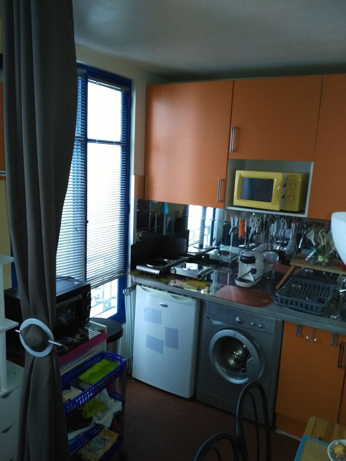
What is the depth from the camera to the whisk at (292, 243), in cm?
291.0
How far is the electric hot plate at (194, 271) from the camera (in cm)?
310.6
